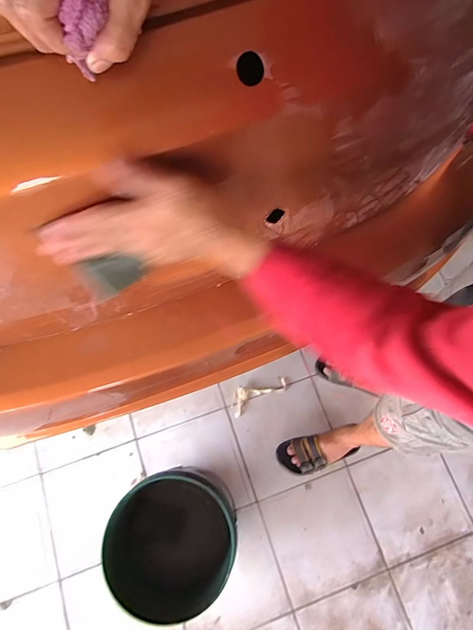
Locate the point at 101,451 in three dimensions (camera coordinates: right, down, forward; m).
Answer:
(-0.416, 0.427, 1.185)

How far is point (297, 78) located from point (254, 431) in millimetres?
1029

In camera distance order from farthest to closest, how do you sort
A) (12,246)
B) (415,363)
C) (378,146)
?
(378,146) > (12,246) > (415,363)

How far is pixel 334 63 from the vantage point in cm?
36.1

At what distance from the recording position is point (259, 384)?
1250mm

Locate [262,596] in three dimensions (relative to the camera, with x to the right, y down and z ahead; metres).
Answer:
(0.077, 0.791, 1.048)

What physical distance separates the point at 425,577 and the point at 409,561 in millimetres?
54

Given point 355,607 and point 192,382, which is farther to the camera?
point 355,607

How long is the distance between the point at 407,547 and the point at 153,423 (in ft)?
2.799

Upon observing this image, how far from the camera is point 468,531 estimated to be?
109.6cm

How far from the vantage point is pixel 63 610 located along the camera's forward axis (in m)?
1.049

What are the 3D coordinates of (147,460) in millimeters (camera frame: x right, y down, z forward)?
(-267, 445, 1157)

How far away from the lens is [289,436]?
1192mm

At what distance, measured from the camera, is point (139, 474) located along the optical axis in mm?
1154

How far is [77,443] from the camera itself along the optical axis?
1.190 m

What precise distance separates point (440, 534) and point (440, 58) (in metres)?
1.234

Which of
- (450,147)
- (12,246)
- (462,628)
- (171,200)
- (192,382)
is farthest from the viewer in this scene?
(462,628)

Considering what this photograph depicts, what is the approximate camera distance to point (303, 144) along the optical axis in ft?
1.348

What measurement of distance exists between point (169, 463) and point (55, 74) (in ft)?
3.495

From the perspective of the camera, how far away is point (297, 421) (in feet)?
3.967

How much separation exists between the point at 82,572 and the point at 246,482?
20.64 inches

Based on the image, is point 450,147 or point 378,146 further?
point 450,147

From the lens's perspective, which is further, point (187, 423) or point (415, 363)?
point (187, 423)
